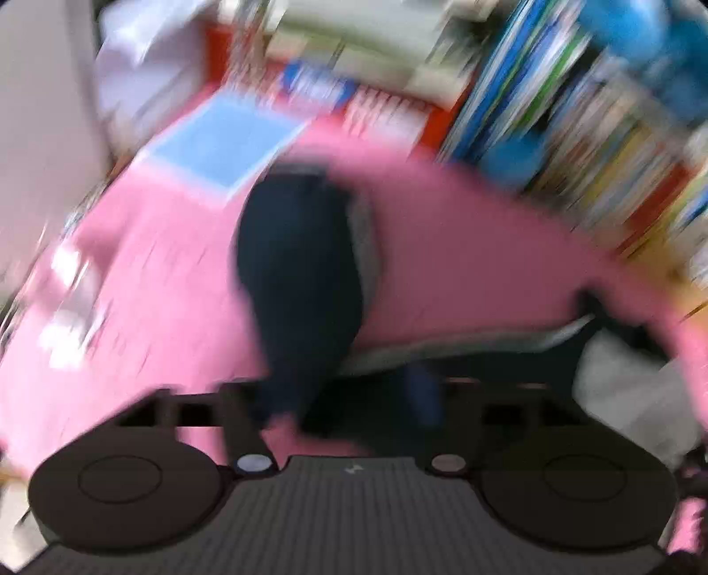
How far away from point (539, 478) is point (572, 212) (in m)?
0.466

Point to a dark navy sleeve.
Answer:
[301, 283]

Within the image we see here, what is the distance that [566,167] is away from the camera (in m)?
0.352

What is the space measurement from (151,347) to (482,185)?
1.333 feet

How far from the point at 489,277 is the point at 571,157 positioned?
0.219m

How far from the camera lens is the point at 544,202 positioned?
392 mm

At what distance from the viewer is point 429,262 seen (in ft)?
1.043

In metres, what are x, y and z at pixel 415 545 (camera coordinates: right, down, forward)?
(0.010, 0.038, 0.041)

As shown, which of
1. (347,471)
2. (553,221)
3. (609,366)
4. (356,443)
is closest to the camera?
(347,471)

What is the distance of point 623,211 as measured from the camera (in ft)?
1.184

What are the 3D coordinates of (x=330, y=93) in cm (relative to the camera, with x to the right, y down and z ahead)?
(-2.5, -24.1, 34.1)

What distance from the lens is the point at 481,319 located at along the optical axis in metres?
0.300

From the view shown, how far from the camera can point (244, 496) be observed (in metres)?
0.051

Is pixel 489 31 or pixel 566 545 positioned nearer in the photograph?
pixel 566 545

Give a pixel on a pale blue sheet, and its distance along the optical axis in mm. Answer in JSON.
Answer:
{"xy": [217, 142], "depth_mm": 346}

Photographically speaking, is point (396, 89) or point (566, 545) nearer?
point (566, 545)

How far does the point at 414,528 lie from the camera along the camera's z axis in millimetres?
44

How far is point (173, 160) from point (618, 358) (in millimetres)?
587

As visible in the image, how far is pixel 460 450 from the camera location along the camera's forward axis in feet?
0.214
